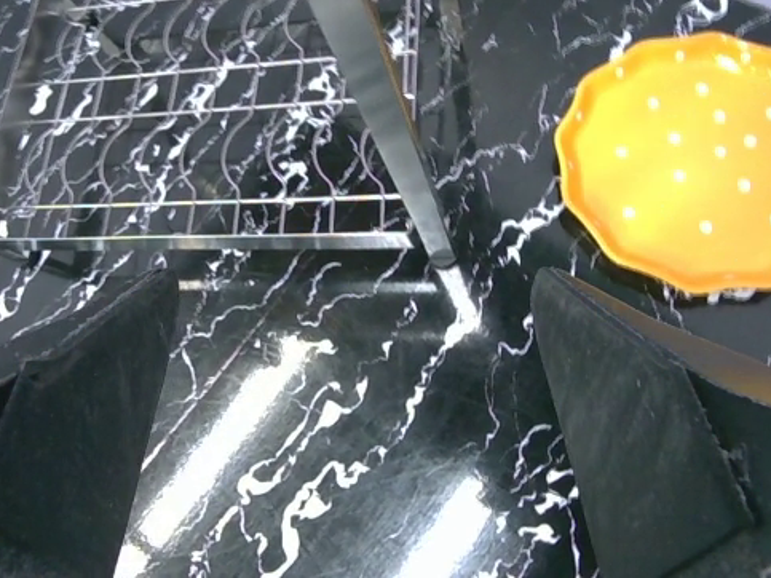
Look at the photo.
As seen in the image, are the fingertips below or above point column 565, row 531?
above
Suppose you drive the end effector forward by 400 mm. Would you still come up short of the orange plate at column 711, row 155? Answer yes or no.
no
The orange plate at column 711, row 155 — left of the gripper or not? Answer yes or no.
no
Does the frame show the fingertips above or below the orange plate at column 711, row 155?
below
